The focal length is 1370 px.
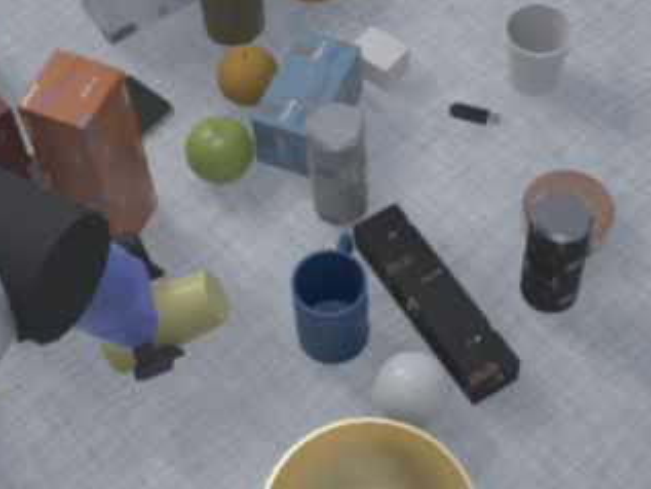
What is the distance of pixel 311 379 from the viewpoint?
4.081 ft

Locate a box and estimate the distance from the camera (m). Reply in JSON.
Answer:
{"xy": [89, 138], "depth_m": 1.149}

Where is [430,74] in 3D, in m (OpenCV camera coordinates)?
(0.109, -0.175, 1.417)

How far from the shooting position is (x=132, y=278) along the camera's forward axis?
104.3 centimetres

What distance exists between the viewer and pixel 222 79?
1.370 metres

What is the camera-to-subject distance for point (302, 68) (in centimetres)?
133.7

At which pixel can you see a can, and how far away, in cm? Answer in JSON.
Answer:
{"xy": [555, 249], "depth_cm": 116.8}

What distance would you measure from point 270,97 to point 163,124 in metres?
0.137

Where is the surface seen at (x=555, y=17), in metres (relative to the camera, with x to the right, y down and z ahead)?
(0.229, -0.226, 1.363)

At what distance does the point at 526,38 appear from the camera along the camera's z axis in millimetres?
1392

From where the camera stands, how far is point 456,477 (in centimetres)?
114.5

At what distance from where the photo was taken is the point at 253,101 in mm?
1376

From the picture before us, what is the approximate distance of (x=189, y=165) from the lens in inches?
52.36
